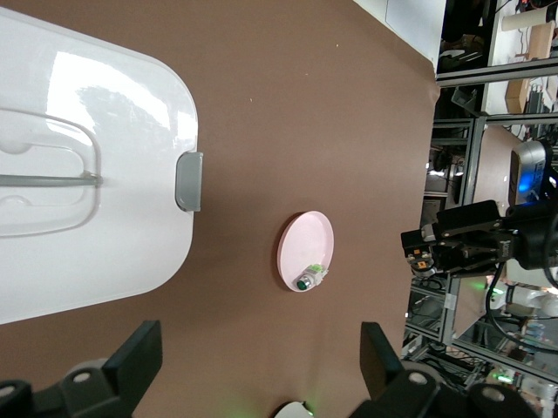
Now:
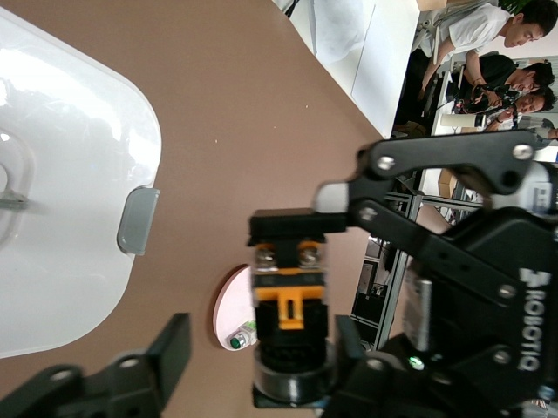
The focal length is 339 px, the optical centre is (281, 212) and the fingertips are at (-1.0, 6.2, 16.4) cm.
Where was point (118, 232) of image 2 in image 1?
[175, 193]
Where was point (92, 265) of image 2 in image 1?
[160, 223]
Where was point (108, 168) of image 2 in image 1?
[156, 140]
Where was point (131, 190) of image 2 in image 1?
[178, 156]
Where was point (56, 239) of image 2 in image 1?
[128, 205]
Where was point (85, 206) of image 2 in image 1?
[145, 176]
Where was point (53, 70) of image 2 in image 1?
[95, 65]
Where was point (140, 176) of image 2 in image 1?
[184, 143]
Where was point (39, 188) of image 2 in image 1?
[107, 166]
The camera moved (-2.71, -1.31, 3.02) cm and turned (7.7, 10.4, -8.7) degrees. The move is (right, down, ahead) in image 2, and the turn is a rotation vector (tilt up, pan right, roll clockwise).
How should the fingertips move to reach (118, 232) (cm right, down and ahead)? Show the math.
Match in image 1: (175, 193)
Lens distortion: small
With the camera's turn undone = (175, 193) rotated by (-7.7, -10.4, 8.7) degrees = (104, 217)
Parallax in y = 217 - 232 = -15 px
Pixels from centre = 217 - 212 = 5 px
Depth = (focal length * move down - pixels from centre * move ahead) / parallax = (339 * (-1.31) - 5 * 3.02) / (-15) = (-444.09 - 15.1) / (-15) = -459.19 / (-15) = 30.6 cm
Right of the camera: about -14.9 cm
Down from the camera: about 1.8 cm
Offset = (right, down, depth) - fingertips = (-14.9, 1.8, 30.6) - (-1.0, 6.2, 16.4) = (-13.9, -4.4, 14.2) cm
Is that point where the fingertips would close? no
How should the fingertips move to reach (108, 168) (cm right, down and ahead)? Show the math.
Match in image 1: (156, 140)
Lens distortion: small
With the camera's turn undone = (156, 140) rotated by (-7.7, -10.4, 8.7) degrees = (95, 159)
Parallax in x = 95 - 108 = -13 px
Pixels from centre = 95 - 281 = -186 px
Depth = (focal length * move right - pixels from centre * move ahead) / parallax = (339 * (-2.71) - (-186) * 3.02) / (-13) = (-918.69 - (-561.72)) / (-13) = -356.97 / (-13) = 27.5 cm
Right of the camera: about -14.2 cm
Down from the camera: about -3.6 cm
Offset = (right, down, depth) - fingertips = (-14.2, -3.6, 27.5) - (-1.0, 6.2, 16.4) = (-13.2, -9.8, 11.1) cm
Is that point where the fingertips would close? no
